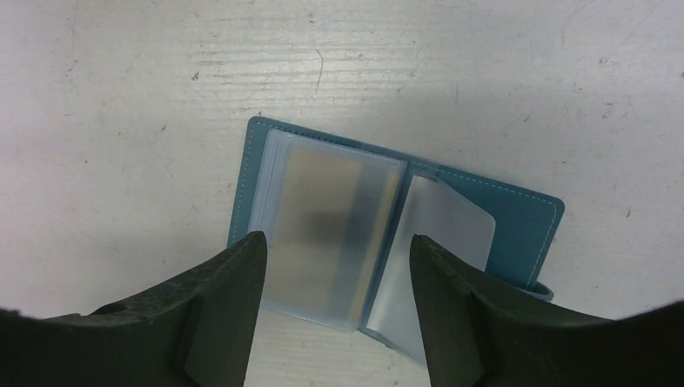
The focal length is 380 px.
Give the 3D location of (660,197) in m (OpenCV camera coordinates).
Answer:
(0.159, 0.002, 0.185)

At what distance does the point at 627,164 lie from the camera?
0.183 metres

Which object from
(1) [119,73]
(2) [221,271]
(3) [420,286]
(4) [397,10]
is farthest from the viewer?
(1) [119,73]

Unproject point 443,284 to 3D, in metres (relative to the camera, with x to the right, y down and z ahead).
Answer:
(0.027, 0.024, 0.100)

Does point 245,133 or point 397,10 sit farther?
point 245,133

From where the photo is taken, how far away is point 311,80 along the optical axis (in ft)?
0.623

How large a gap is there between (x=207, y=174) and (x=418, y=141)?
0.114 metres

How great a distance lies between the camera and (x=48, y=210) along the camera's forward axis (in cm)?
22.3

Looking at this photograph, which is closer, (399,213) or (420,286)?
(420,286)

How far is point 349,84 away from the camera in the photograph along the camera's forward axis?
0.619ft

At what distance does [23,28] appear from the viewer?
19.9cm

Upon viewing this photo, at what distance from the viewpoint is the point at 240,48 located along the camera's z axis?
0.623ft

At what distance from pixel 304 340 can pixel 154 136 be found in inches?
5.69

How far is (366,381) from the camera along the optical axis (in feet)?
0.743

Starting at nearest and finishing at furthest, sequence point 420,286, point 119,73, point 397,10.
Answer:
point 420,286 → point 397,10 → point 119,73

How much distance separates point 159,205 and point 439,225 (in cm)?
15.5

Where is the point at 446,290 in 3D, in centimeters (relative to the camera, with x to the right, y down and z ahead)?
(2.7, 2.5, 9.7)

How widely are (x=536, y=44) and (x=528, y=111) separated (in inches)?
1.21

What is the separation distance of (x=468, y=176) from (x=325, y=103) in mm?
79

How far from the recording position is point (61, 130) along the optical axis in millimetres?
210

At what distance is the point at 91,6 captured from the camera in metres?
0.193

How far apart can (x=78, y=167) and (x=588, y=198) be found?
0.277 m

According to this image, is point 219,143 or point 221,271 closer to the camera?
point 221,271
